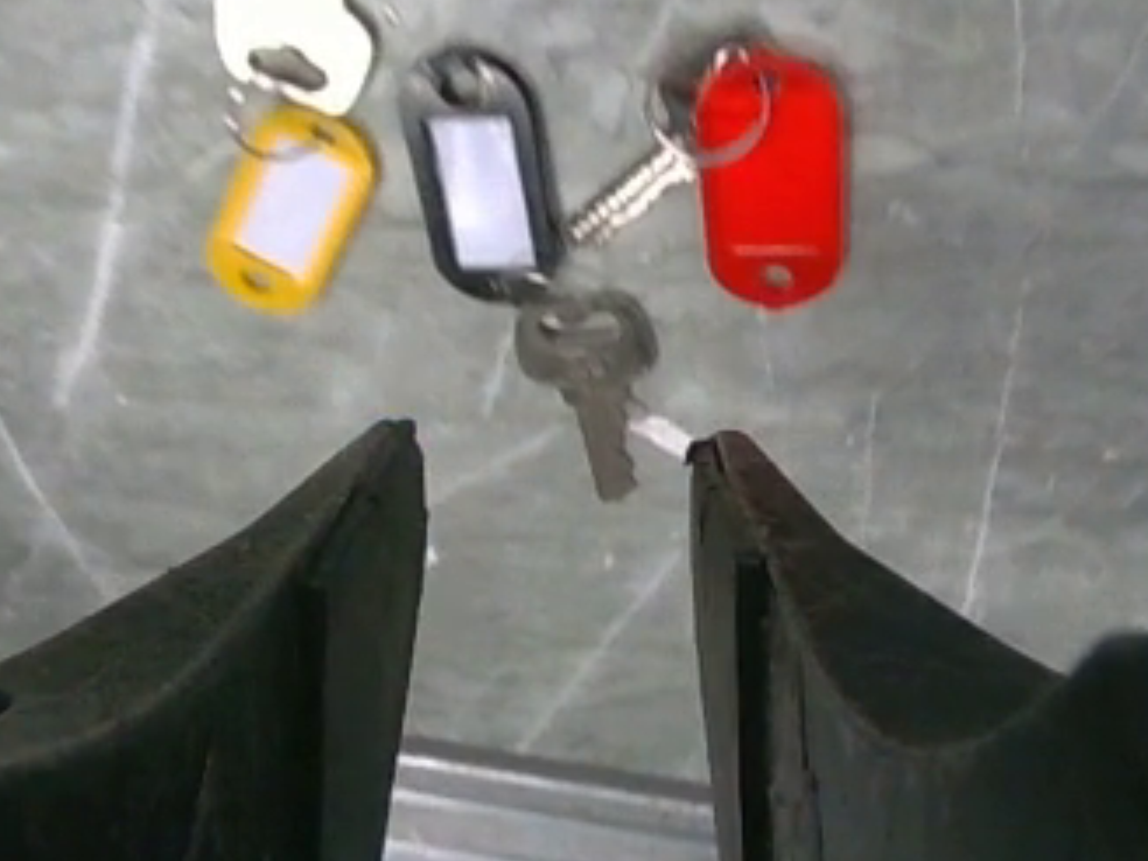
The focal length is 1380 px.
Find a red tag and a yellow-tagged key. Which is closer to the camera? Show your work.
Red tag: pixel (768, 110), depth ≈ 20.9 cm
Yellow-tagged key: pixel (299, 190), depth ≈ 23.6 cm
Compare the depths: 20.9 < 23.6
Answer: red tag
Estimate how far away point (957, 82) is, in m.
0.206
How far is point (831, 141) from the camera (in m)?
0.211
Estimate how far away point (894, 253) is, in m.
0.228
